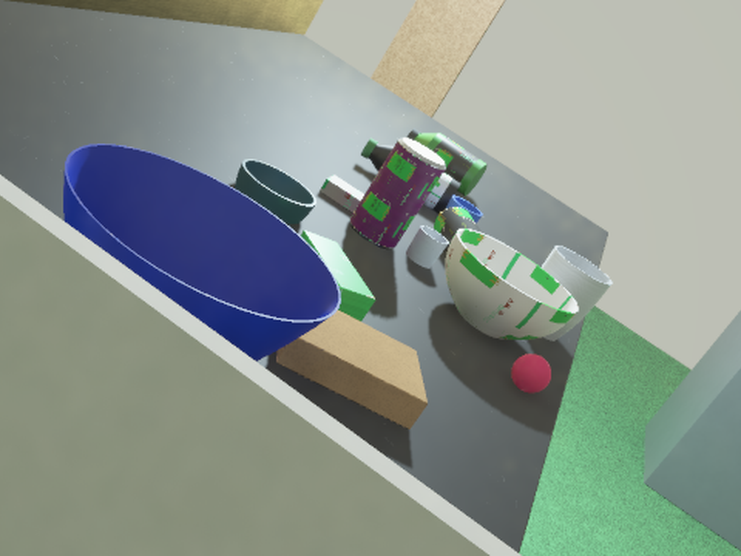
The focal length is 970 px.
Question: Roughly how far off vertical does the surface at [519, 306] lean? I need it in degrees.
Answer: 9 deg.

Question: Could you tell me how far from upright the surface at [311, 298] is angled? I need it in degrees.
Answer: 24 deg.

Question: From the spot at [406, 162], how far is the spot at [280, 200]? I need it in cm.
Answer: 17.5 cm.

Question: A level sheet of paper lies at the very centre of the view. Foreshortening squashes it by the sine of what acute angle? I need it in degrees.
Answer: 18 deg.

